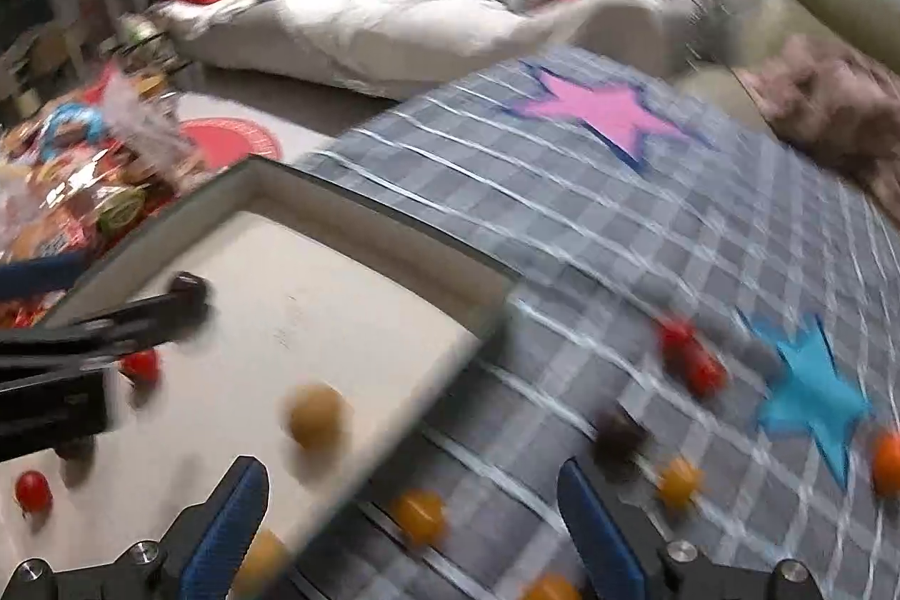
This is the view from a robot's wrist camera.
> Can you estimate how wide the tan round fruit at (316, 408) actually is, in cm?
2.4 cm
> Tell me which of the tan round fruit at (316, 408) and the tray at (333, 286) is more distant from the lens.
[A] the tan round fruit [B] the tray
B
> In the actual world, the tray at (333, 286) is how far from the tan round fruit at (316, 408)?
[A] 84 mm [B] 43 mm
A
